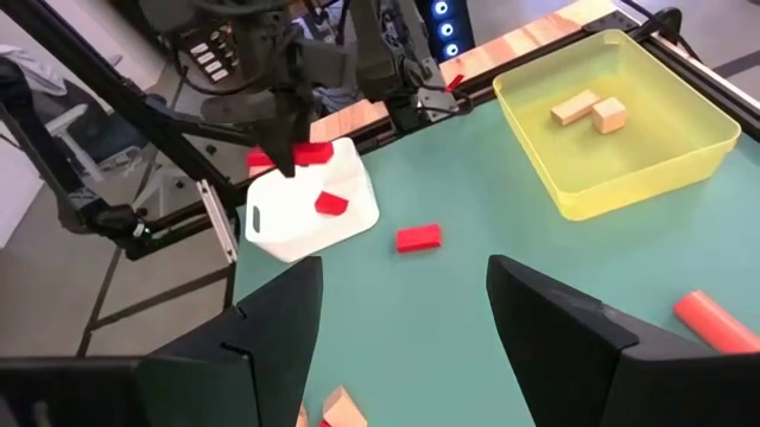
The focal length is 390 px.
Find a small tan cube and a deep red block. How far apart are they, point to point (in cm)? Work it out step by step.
Small tan cube: pixel (608, 114), depth ≈ 50.5 cm
Deep red block: pixel (420, 237), depth ≈ 53.0 cm
Difference in the image plane ≈ 29.4 cm
Depth difference = 53.0 - 50.5 = 2.5 cm
Straight-line distance = √(difference in the image plane² + depth difference²) = √(29.4² + 2.5²) = 29.5 cm
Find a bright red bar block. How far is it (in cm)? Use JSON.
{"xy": [701, 313], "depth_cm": 34.4}
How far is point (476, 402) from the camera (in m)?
0.396
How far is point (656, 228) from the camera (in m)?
0.426
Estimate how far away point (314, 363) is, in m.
0.498
